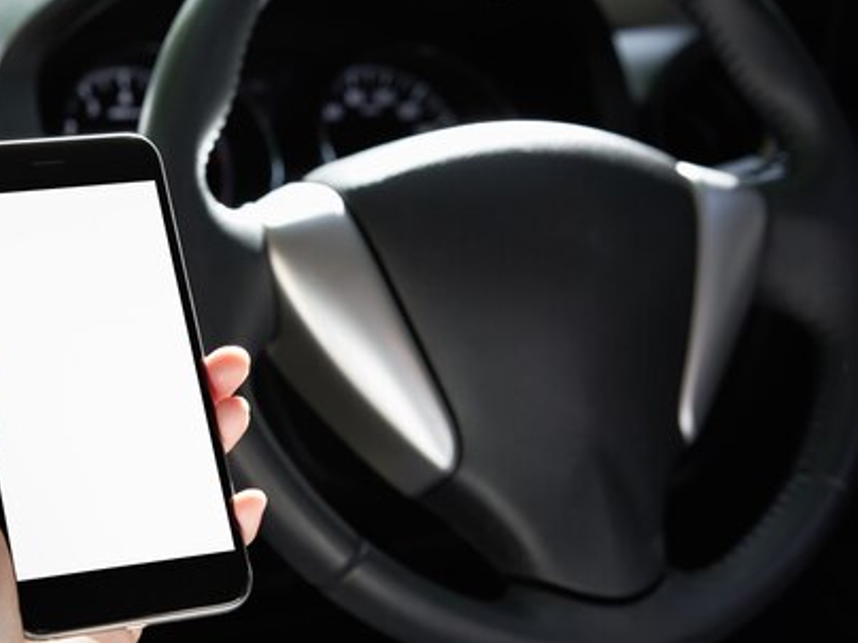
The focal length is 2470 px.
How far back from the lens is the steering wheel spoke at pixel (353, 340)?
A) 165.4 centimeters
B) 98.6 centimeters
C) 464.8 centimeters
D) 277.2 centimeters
B)
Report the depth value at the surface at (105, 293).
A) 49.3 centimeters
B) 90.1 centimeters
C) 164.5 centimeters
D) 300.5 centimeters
B)
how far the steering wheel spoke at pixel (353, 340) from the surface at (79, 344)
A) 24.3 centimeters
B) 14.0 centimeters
B)
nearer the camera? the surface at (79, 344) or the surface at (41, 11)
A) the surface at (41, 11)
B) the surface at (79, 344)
B)
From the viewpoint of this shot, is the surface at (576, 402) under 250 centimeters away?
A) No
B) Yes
B)
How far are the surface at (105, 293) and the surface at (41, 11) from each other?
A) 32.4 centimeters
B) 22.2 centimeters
B)
